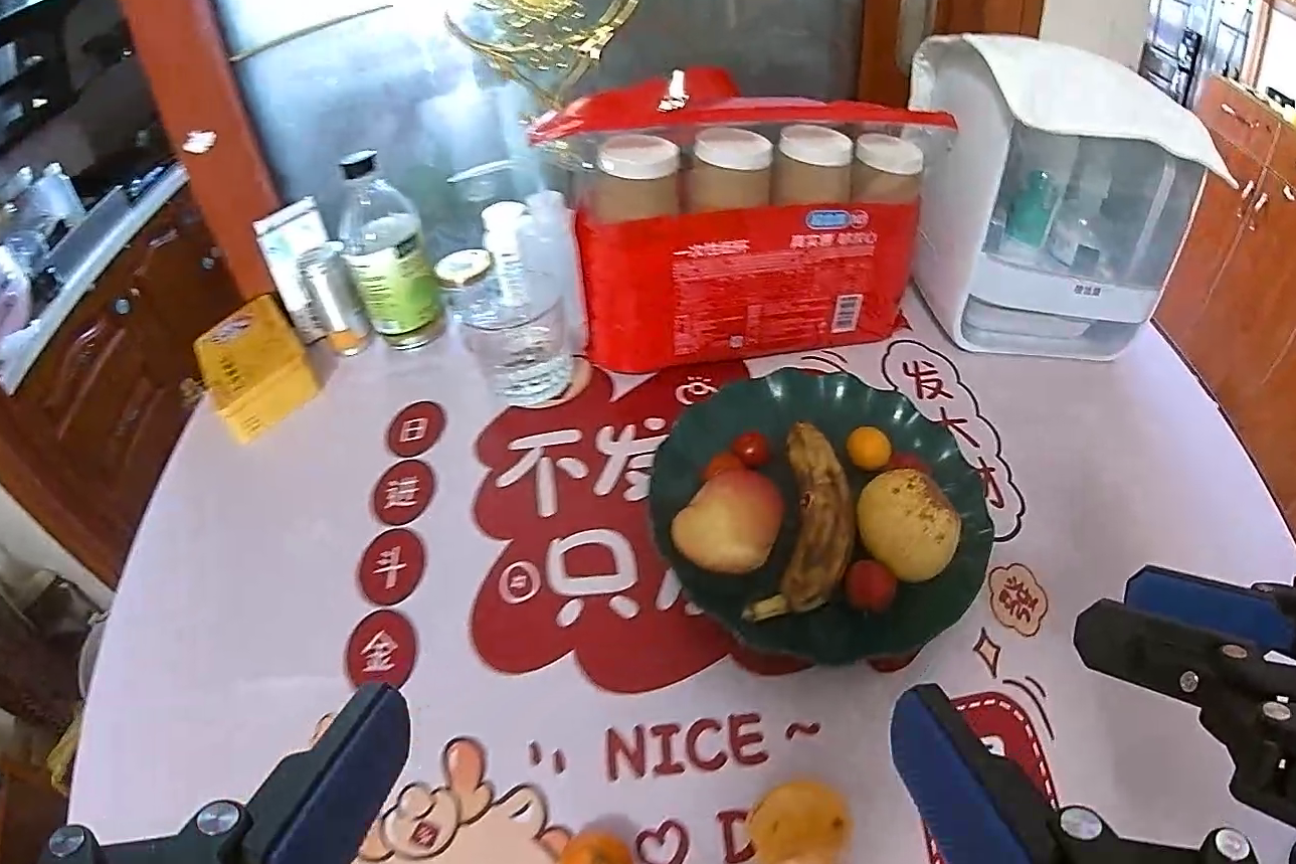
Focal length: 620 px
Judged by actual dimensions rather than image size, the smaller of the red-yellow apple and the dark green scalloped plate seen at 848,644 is the red-yellow apple.
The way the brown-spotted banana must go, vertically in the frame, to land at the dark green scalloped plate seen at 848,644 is down.
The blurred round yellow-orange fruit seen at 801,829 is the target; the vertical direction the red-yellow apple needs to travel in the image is down.
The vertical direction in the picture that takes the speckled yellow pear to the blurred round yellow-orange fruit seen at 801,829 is down.
